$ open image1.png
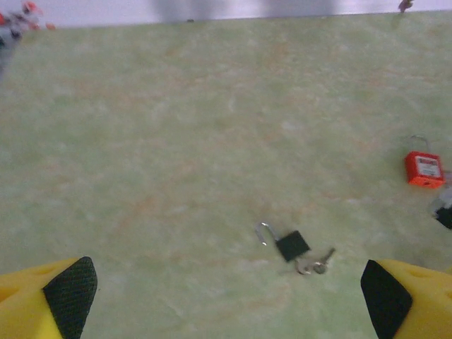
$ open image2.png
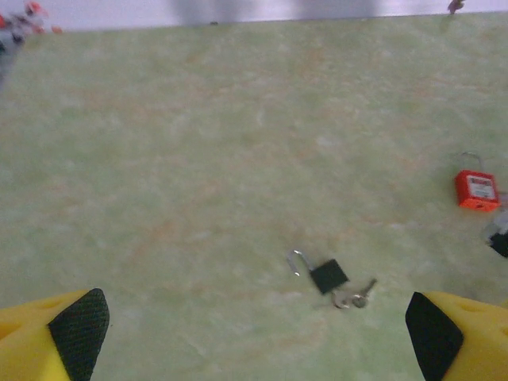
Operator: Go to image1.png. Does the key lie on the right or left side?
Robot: right
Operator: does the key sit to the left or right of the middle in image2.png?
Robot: right
